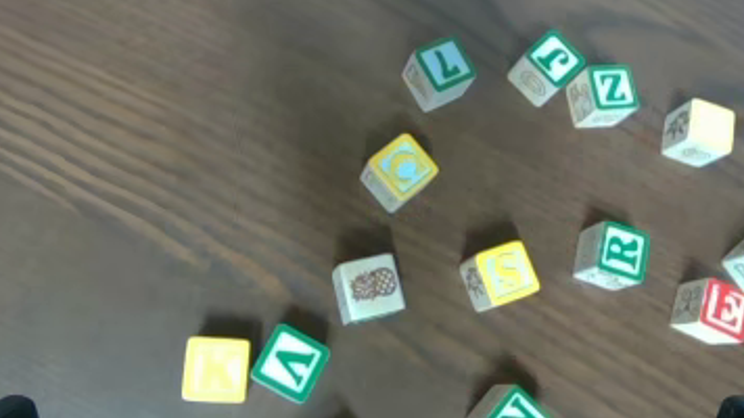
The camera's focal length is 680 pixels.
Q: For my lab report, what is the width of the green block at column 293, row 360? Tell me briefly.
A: The green block at column 293, row 360 is approximately 3.0 centimetres in width.
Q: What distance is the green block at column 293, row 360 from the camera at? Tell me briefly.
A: In camera coordinates, the green block at column 293, row 360 has a depth of 34.0 centimetres.
